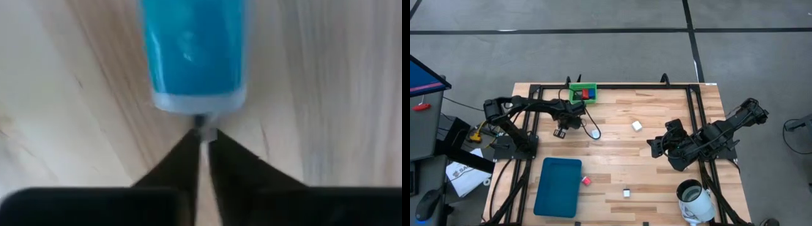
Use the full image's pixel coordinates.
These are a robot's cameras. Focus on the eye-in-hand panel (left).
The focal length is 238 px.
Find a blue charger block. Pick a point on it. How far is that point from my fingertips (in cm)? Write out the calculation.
Where the fingertips would meet: pixel (205, 139), depth ≈ 11.0 cm
Blue charger block: pixel (194, 45), depth ≈ 7.6 cm
Forward = object depth − fingertip depth = 7.6 − 11.0 = -3.4 cm
Right of the fingertips ≈ -0.7 cm
Down from the fingertips ≈ -3.6 cm
Total distance = √(forward² + right² + down²) = √((-3.4)² + (-0.7)² + (-3.6)²) = 5.0 cm
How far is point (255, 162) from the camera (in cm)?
7.2
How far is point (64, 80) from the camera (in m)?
0.10
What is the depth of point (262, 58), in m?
0.09
